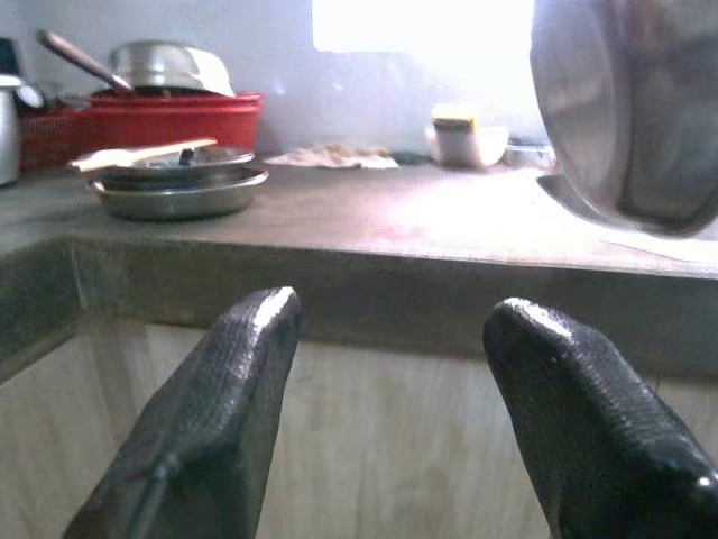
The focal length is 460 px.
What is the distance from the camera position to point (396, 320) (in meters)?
0.337

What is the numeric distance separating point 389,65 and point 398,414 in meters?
0.653

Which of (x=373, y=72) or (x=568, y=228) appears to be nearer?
(x=568, y=228)

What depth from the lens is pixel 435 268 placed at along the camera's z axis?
31.6 cm

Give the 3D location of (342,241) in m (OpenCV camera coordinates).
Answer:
(-0.014, -0.020, 0.332)

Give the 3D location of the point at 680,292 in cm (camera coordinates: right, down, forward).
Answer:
(20.5, 1.5, 29.1)

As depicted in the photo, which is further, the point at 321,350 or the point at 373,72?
the point at 373,72

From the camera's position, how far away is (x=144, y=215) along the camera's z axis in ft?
1.304

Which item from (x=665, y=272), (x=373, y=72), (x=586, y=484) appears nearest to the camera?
(x=586, y=484)

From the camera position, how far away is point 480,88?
2.656ft

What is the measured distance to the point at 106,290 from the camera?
381mm

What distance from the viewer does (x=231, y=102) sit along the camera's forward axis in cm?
72.6

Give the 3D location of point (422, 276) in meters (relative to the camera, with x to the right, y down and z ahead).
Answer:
(0.043, 0.006, 0.321)

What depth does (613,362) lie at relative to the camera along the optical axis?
6.8cm

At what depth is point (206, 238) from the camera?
1.150 feet

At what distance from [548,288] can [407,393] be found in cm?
15.0

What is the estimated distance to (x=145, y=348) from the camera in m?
0.418

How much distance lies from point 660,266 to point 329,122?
2.265 feet

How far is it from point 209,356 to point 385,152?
70.1 centimetres

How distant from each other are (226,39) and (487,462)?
32.67 inches

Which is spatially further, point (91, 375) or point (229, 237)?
point (91, 375)

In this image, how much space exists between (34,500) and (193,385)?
0.464 meters

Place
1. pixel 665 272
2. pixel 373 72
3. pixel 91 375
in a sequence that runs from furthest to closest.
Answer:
1. pixel 373 72
2. pixel 91 375
3. pixel 665 272
